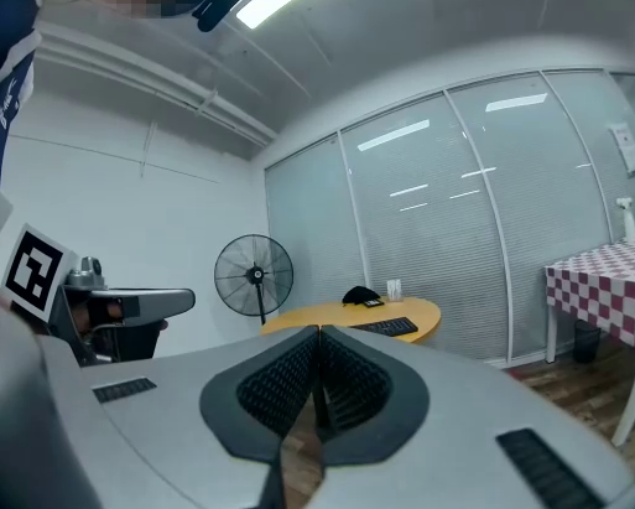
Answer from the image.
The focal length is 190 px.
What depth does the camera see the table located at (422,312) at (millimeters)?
Close to 834 mm.
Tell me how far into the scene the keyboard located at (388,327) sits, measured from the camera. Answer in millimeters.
Depth: 718 mm.
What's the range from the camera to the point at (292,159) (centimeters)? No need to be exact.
Its depth is about 195 cm.
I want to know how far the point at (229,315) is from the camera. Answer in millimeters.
Estimated at 1783 mm.
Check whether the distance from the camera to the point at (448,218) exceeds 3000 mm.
Nope
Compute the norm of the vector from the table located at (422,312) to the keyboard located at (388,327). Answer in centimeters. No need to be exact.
roughly 26 cm
